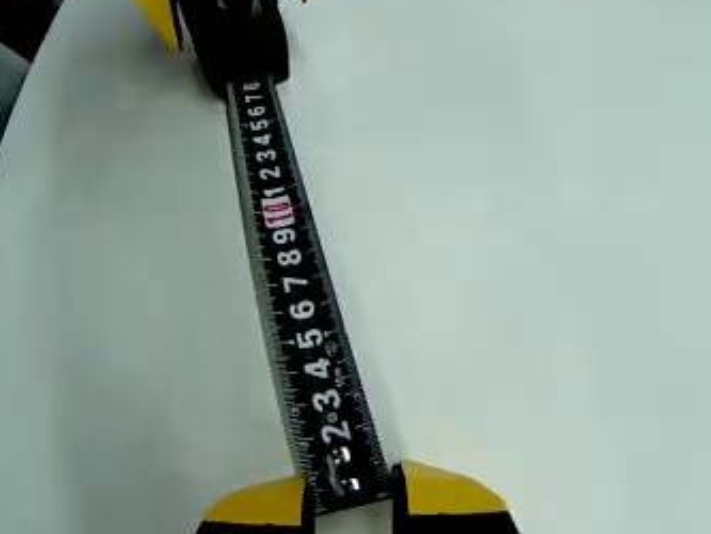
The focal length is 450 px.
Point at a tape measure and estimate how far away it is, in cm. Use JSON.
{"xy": [332, 428], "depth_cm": 12.3}
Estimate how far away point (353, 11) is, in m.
0.24
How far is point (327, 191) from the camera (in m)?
0.18
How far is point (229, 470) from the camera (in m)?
0.13
